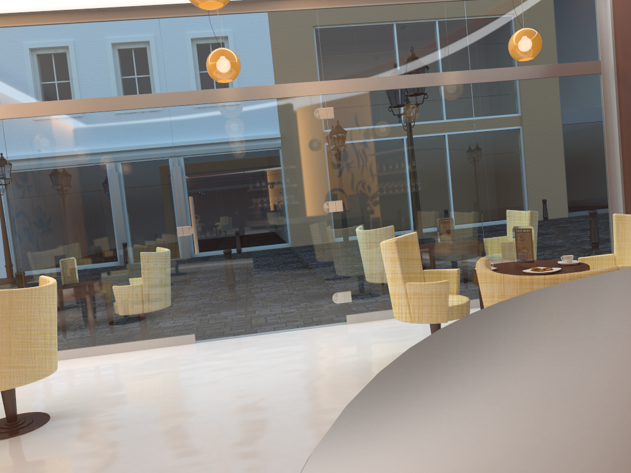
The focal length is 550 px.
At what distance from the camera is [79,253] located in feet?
18.4

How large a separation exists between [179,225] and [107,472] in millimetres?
3074

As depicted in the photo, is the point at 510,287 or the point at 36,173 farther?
the point at 36,173

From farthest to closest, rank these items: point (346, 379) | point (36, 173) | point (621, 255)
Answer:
point (36, 173) > point (621, 255) > point (346, 379)

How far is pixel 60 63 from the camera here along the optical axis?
5.51 metres

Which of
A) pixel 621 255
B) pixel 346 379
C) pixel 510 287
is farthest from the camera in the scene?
pixel 621 255

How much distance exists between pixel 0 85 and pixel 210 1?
3.44 metres

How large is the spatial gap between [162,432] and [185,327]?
235cm

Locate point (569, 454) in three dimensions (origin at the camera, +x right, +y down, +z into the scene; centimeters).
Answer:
(25, 21, 53)

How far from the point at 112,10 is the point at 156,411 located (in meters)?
4.01

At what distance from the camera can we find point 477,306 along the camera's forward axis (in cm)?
616

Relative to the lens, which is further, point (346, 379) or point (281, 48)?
point (281, 48)

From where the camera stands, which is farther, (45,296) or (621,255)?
(621,255)

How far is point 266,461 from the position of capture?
9.69ft

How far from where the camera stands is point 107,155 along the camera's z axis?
561cm

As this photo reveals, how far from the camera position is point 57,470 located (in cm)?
310

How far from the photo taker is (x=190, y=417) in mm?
3709

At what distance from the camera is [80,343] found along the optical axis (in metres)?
5.67

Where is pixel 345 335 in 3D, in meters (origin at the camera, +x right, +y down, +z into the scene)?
(0.30, 1.00, 5.52)

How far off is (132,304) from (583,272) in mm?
4696

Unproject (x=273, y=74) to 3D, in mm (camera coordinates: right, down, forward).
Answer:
(-445, -1713, 5765)

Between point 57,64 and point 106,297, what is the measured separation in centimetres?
240

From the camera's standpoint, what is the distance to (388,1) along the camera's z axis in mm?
5866
